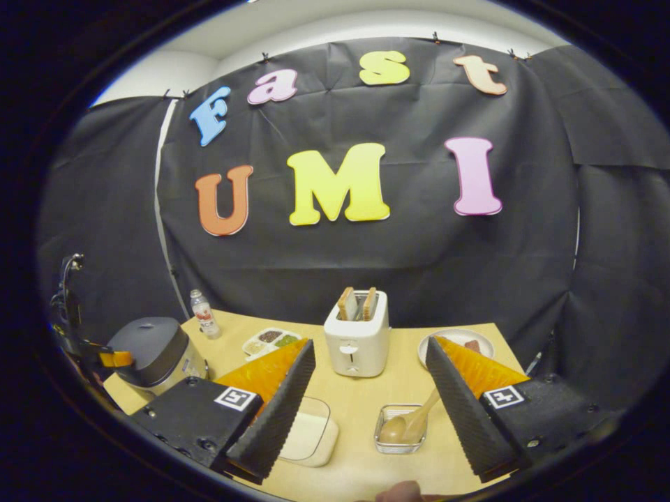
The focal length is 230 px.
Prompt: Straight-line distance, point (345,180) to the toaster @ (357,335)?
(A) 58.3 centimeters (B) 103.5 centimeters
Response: (A) 58.3 centimeters

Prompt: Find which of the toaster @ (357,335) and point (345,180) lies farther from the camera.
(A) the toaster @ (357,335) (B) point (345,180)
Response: (B) point (345,180)

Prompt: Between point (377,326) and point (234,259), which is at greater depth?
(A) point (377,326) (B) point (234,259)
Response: (B) point (234,259)

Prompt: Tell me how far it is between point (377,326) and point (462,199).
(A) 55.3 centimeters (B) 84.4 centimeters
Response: (A) 55.3 centimeters

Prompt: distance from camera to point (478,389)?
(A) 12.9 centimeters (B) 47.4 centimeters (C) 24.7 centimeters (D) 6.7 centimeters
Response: (D) 6.7 centimeters

